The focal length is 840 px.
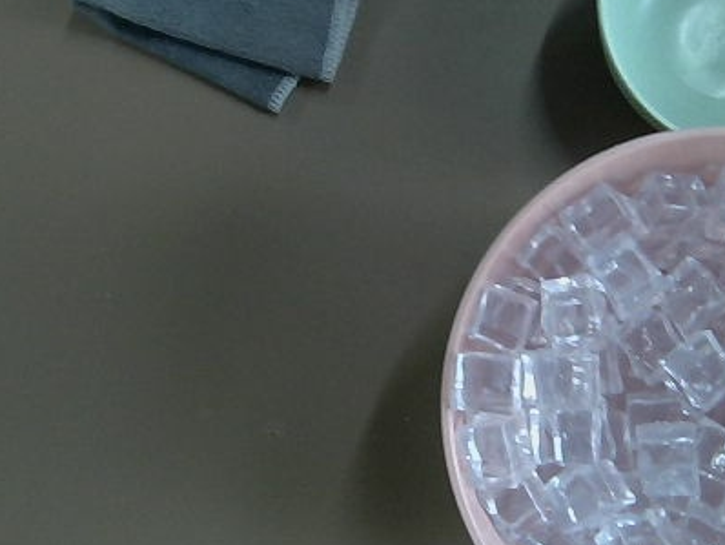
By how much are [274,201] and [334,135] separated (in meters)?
0.042

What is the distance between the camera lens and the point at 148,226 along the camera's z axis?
405mm

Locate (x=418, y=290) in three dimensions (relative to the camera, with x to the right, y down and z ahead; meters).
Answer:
(0.026, 0.009, 0.393)

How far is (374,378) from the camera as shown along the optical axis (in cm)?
39.3

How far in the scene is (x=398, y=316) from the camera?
394 millimetres

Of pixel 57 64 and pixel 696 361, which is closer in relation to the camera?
pixel 696 361

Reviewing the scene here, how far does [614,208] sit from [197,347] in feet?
0.661

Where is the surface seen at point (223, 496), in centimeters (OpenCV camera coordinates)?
(-6.4, 10.4, 39.5)

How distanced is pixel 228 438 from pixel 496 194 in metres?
0.169

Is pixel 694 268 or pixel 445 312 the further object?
pixel 445 312

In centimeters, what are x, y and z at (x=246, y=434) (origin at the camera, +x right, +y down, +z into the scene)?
(-5.4, 7.5, 39.6)

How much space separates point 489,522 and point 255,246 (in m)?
0.169

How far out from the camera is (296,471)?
39.3cm

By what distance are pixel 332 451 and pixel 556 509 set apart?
11.6cm

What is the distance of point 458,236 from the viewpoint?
15.47 inches

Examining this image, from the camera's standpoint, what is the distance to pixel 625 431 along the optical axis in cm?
32.3

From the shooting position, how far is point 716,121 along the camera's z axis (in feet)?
1.218

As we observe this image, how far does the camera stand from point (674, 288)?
33.3cm

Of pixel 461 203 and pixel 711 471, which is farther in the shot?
pixel 461 203

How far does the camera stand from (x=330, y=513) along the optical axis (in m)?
0.390

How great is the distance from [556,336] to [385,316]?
0.100 metres
